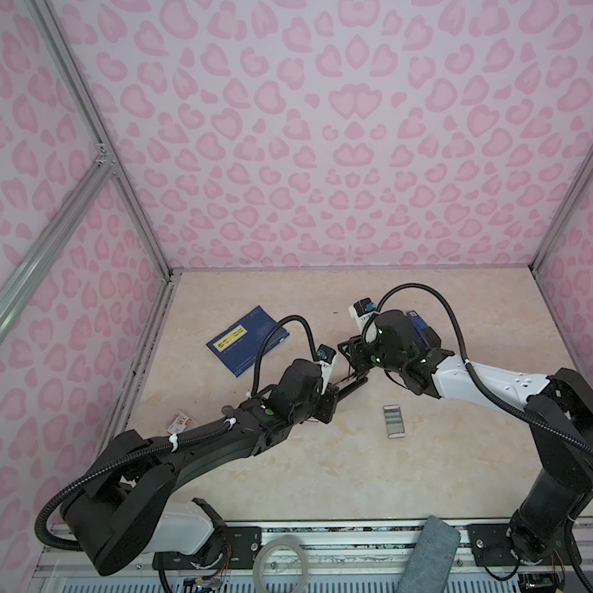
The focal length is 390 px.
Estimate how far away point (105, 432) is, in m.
0.94
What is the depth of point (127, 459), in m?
0.42
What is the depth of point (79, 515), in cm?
43.5
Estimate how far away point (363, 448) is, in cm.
87.5
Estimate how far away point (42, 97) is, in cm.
75.1
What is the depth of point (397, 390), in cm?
96.0
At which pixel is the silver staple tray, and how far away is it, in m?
(393, 417), 0.915 m
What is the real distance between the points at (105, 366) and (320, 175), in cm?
72.4
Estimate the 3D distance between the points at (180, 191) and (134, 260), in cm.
24.0
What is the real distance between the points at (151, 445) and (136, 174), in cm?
78.4
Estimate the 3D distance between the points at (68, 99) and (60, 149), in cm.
11.5
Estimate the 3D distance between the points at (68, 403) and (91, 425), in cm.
11.1
